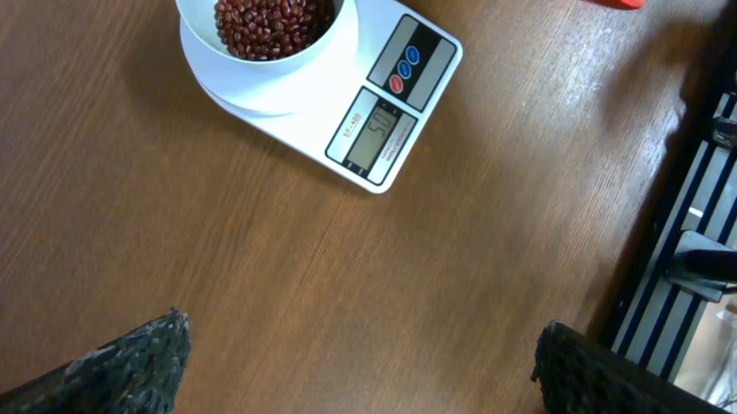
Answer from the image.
1. From the wrist camera view, how far is the bowl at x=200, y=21 from the fingertips?
27.2 centimeters
2. Along the gripper's forward direction, how far do the fingertips have left to the display?
24.2 centimeters
3. so is the scale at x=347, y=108 left of the tool tip or what
yes
4. Please estimate how far the scale lies ahead of the gripper tips along its pointing axis.
24.7 centimeters
5. aligned with the display within 2.5 centimeters?
yes
6. Find how much the scale is above or below the end effector axis, per the wrist camera.
up 0.9 centimeters
